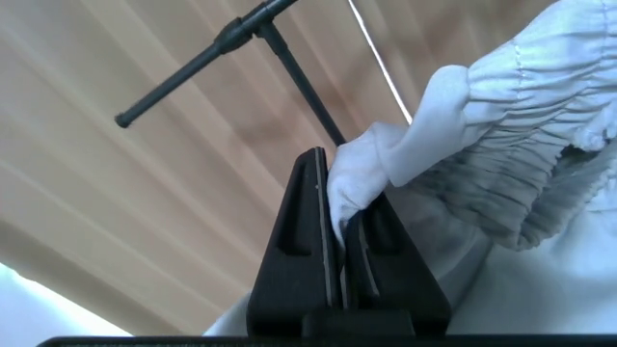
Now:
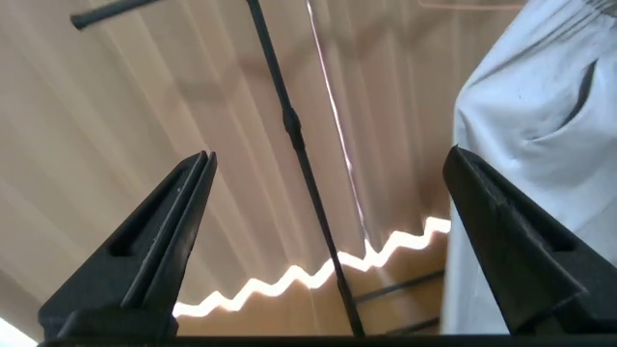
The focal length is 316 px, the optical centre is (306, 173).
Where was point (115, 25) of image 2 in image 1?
[170, 90]
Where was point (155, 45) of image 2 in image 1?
[209, 100]
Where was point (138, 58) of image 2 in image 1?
[197, 115]
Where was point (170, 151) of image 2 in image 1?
[245, 193]
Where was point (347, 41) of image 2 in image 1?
[413, 42]
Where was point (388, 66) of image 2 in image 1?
[473, 55]
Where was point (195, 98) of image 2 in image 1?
[257, 140]
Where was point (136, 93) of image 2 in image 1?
[203, 146]
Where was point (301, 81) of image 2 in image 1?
[365, 99]
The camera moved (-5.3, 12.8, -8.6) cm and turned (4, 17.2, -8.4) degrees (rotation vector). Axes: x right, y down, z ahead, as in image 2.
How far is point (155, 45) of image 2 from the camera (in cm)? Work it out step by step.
In image 1: (209, 100)
Lens distortion: small
Corrected for the turn = (209, 100) rotated by (-4, -17.2, 8.4) degrees = (107, 91)
Disparity in x = 107 - 155 = -48 px
Pixels from centre = 107 - 306 = -199 px
Depth = (focal length · move right - pixels from centre · move ahead) / disparity = (316 · (-5.3) - (-199) · (-8.6)) / (-48) = (-1674.8 - 1711.4) / (-48) = -3386.2 / (-48) = 70.5 cm
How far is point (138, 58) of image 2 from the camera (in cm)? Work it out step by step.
In image 1: (197, 115)
Lens distortion: small
Corrected for the turn = (197, 115) rotated by (-4, -17.2, 8.4) degrees = (88, 105)
Disparity in x = 88 - 138 = -50 px
Pixels from centre = 88 - 306 = -218 px
Depth = (focal length · move right - pixels from centre · move ahead) / disparity = (316 · (-5.3) - (-218) · (-8.6)) / (-50) = (-1674.8 - 1874.8) / (-50) = -3549.6 / (-50) = 71.0 cm
